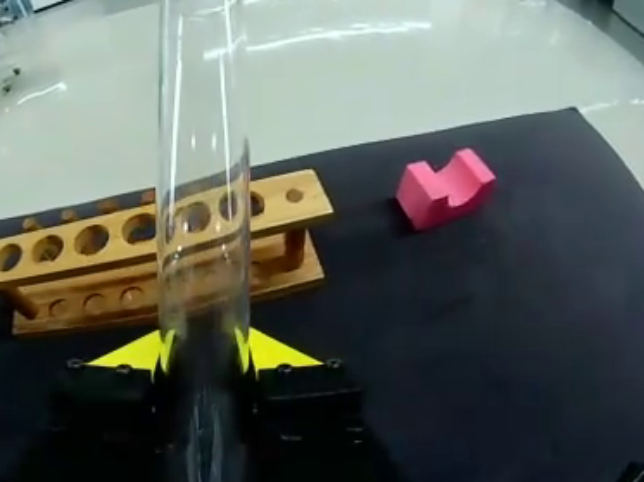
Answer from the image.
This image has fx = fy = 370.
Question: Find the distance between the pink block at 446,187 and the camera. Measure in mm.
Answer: 285 millimetres

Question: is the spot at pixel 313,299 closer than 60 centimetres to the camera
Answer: Yep

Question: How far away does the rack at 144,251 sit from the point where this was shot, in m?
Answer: 0.173 metres

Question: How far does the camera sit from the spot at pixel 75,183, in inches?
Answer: 52.7 inches

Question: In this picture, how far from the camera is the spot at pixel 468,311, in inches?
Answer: 10.4 inches

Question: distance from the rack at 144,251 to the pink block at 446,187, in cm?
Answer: 22.9 centimetres

